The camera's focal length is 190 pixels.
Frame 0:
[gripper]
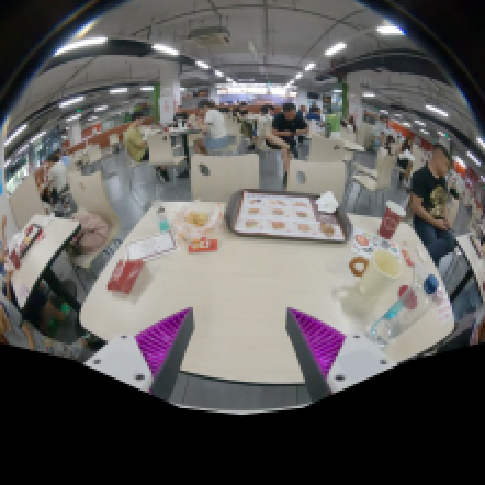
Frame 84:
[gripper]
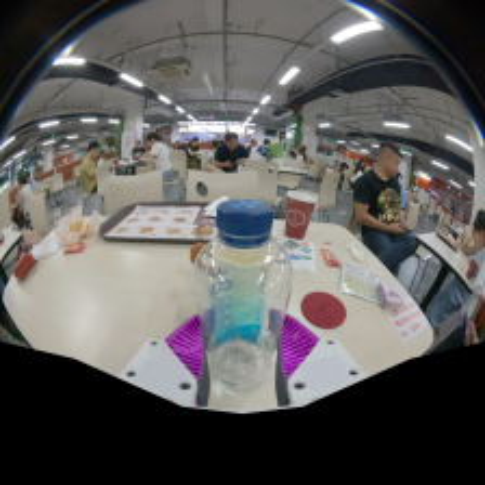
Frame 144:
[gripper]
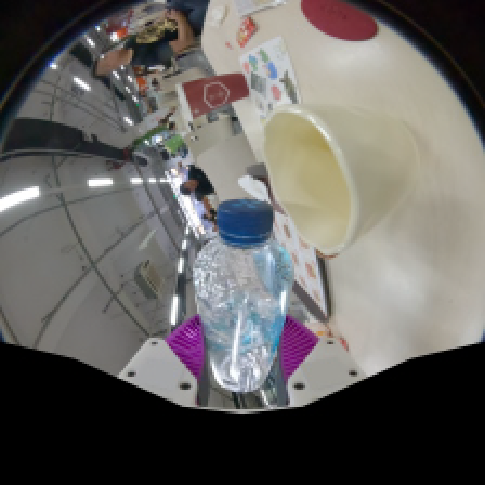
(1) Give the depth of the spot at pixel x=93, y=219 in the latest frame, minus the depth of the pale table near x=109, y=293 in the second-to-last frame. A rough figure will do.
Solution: 3234 millimetres.
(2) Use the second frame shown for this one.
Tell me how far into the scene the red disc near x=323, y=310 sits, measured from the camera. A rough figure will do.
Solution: 303 millimetres.
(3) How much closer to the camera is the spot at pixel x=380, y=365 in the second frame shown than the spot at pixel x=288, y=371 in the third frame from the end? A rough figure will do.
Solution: 108 millimetres.
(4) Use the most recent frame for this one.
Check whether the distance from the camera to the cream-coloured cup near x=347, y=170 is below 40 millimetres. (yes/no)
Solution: No.
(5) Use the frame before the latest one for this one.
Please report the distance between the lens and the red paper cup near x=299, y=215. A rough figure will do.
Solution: 504 millimetres.
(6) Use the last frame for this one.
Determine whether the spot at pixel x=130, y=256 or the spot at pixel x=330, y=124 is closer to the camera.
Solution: The spot at pixel x=330, y=124.
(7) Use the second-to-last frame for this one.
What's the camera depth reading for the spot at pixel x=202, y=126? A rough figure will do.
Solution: 6513 millimetres.
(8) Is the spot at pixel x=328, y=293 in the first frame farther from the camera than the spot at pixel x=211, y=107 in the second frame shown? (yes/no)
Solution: No.
